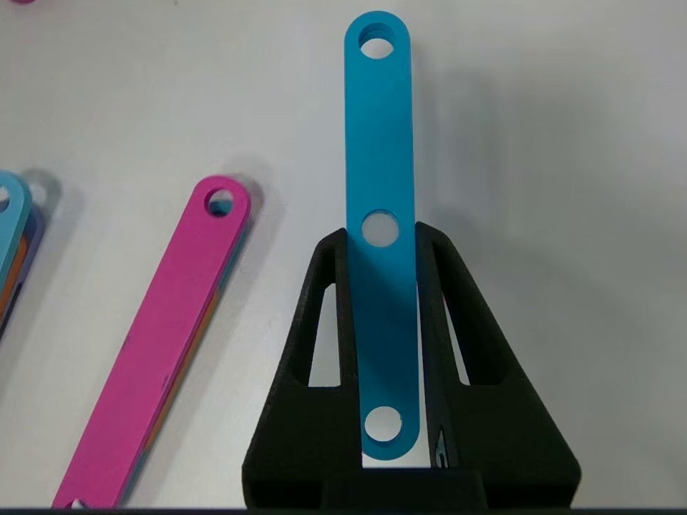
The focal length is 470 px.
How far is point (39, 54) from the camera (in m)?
0.171
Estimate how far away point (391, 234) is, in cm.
16.5
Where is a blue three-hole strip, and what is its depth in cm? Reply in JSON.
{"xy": [380, 178], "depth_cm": 16.2}
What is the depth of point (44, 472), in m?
0.163
